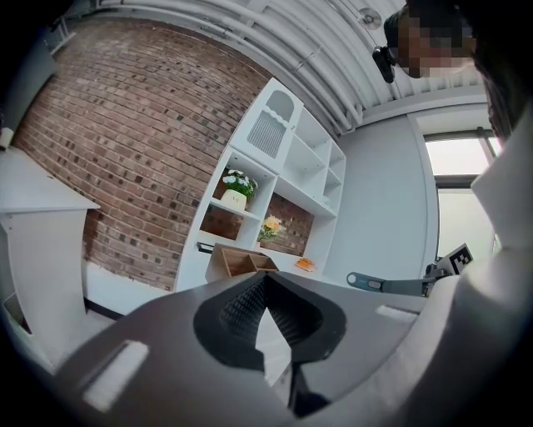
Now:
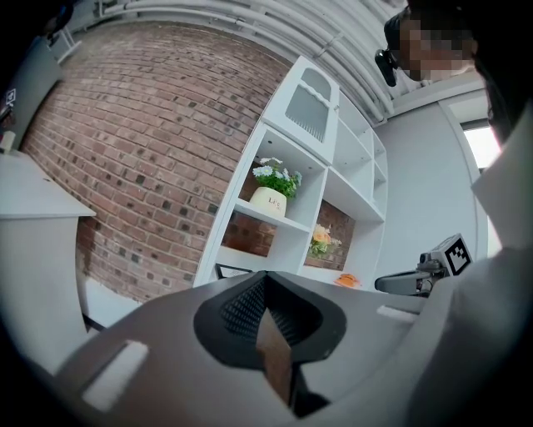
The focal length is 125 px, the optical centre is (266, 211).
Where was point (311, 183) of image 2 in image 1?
[265, 186]
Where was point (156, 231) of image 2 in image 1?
[151, 220]
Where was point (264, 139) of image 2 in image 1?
[231, 157]
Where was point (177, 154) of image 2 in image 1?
[168, 160]
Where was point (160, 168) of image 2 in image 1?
[154, 171]
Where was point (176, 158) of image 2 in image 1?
[167, 164]
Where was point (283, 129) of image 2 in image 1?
[244, 151]
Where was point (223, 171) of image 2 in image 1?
[204, 174]
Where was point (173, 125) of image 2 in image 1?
[164, 136]
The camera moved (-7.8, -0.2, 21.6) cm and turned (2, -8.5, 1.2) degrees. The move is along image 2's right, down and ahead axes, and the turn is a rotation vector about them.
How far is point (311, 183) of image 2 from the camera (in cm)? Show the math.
Same point in image 1: (265, 186)
Lens distortion: small
With the camera's turn undone = (265, 186) rotated by (-2, 8.5, -1.2) degrees = (283, 190)
Shift in x = 283 - 311 = -28 px
Pixels from centre = 283 - 266 = 17 px
Depth = (focal length * move right - pixels from centre * move ahead) / shift = (125 * (-7.8) - 17 * 21.6) / (-28) = (-975 - 367.2) / (-28) = -1342.2 / (-28) = 47.9 cm
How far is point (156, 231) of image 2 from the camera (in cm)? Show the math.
Same point in image 1: (151, 220)
Lens distortion: too large to triangulate
Depth by eye ≈ 46.0 cm
